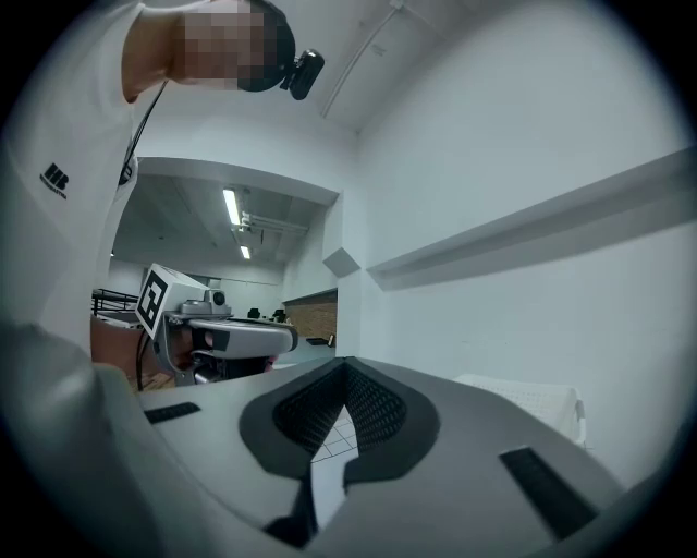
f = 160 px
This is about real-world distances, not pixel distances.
Q: Between the spot at (343, 206) and the spot at (293, 195), how far is it?
A: About 0.5 meters.
Q: Between the spot at (259, 192) and the spot at (401, 194), how far is it?
A: About 3.0 meters.
Q: Between the spot at (205, 280) and the spot at (242, 259), how far is it?
A: About 1.5 meters.
Q: Is the spot at (401, 194) at a shallower depth than the spot at (343, 206)?
A: Yes.
Q: Estimate the distance between the camera and the spot at (242, 259).
A: About 5.3 meters.
